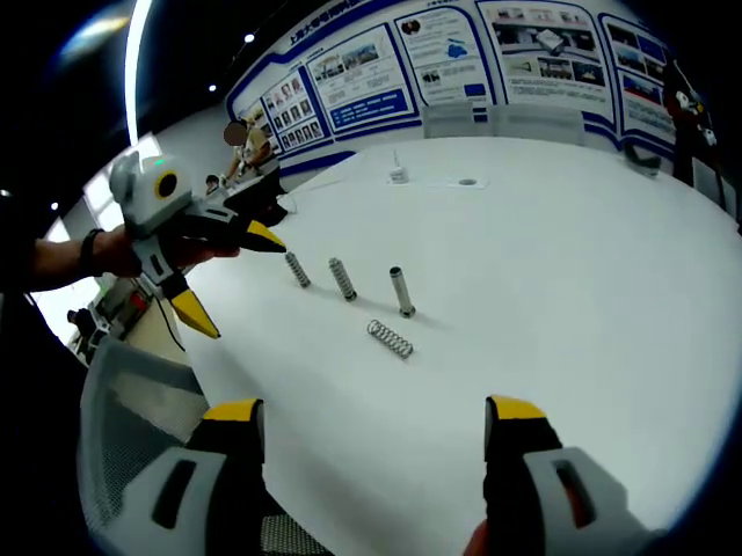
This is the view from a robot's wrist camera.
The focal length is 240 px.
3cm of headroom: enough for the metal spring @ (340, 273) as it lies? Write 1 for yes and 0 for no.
0
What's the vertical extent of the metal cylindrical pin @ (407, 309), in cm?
~5.6cm
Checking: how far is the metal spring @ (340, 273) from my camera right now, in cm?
~27.1cm
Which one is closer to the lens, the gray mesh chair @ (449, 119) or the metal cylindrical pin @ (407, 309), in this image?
the metal cylindrical pin
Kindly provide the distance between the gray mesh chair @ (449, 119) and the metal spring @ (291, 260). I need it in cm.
~192.5cm
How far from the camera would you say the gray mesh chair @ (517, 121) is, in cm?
~68.9cm
